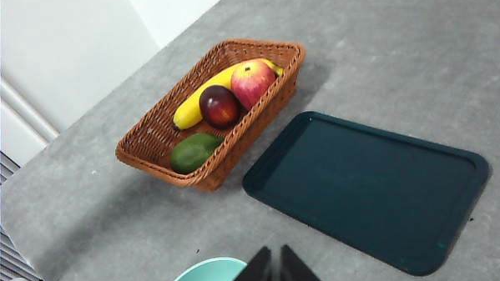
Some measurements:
<question>In the photo, does the dark green tray at <367, 188> lie right or left of the avocado?</question>
<answer>right</answer>
<question>In the direction the gripper is pointing, would moving 20 centimetres take the fingertips beyond the avocado? True or false?</question>
<answer>false</answer>
